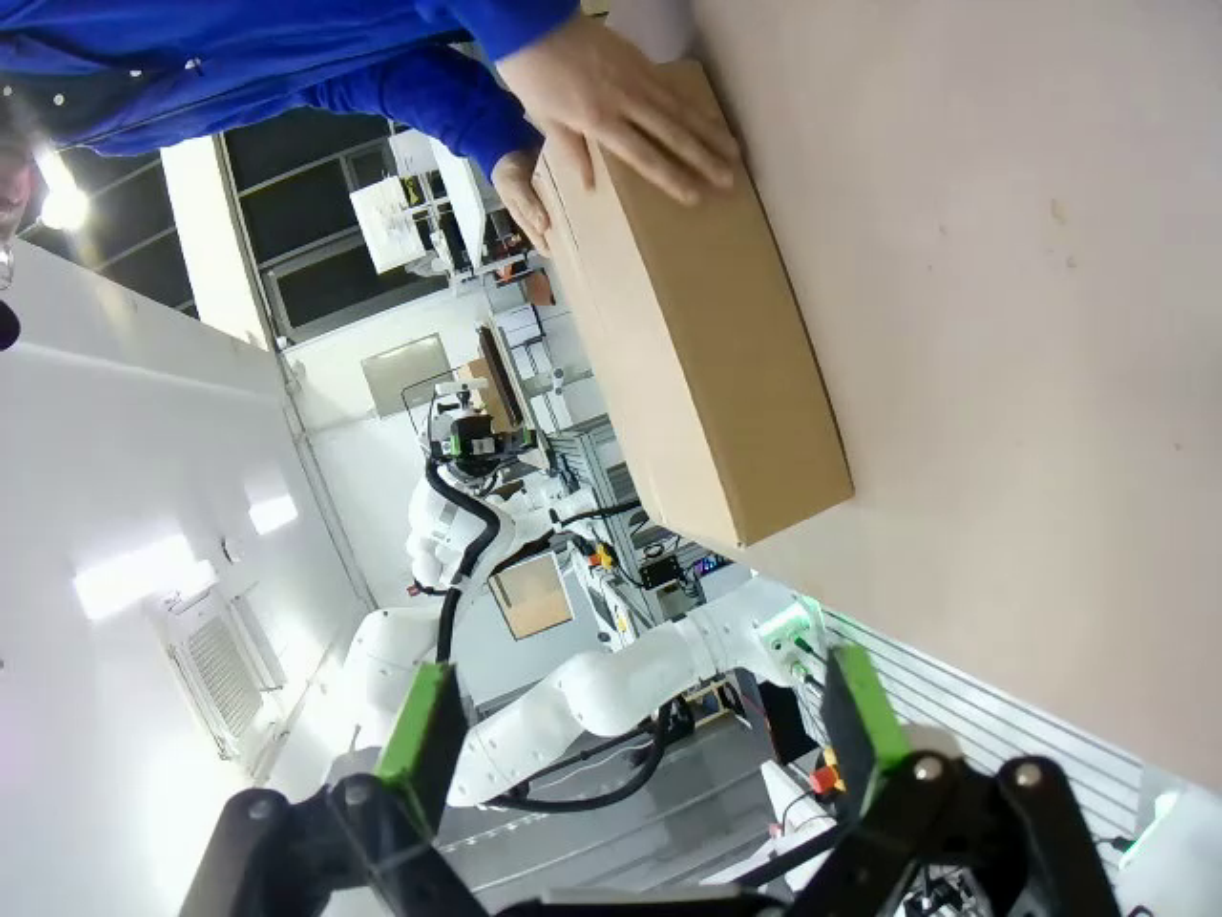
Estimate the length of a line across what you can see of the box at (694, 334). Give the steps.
Real span ≈ 26.8 cm
Edges: (635, 172), (767, 536)
Apparent span = √((767 − 635)² + (536 − 172)²) = 387 px
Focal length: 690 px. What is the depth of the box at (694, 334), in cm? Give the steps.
Distance from the camera = focal length × real span / apparent span = 690 × 26.8 / 387 = 47.8 cm
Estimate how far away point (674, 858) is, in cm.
339.1
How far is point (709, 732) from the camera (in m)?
4.37
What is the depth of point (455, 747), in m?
0.13
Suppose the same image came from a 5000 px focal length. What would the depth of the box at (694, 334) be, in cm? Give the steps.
Distance from the camera = focal length × real span / apparent span = 5000 × 26.8 / 387 = 346.3 cm
